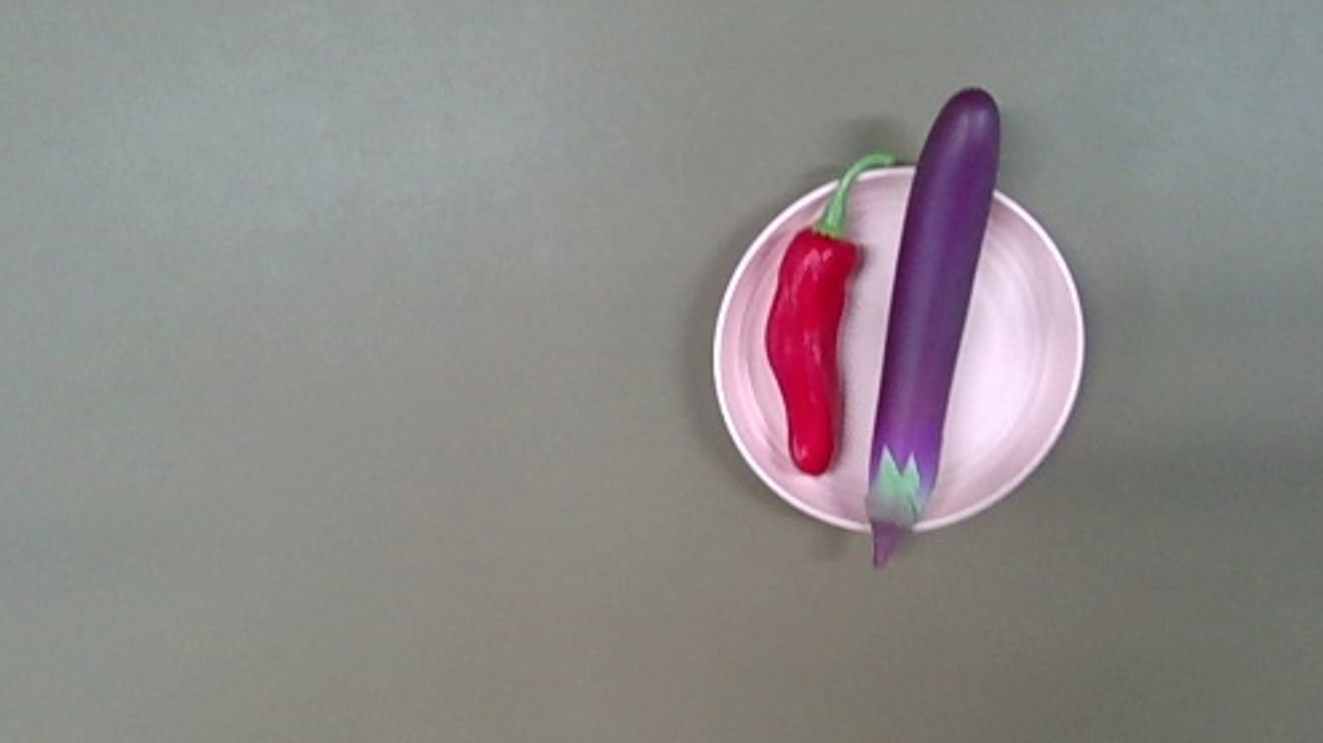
Question: Work out how far the purple eggplant near <958, 161> is from the red chili pepper near <803, 324>. (Unit: centimetres) No need to be exact.
Answer: 11

Question: the depth at the pink plate, in centimetres? No need to be exact.
Answer: 57

Question: In the real world, how wide is the purple eggplant, in centimetres? No need to be exact.
Answer: 4

Question: Length of the purple eggplant (longest side), in centimetres? No need to be exact.
Answer: 25

Question: distance camera the red chili pepper
(Unit: centimetres) No need to be exact.
Answer: 54

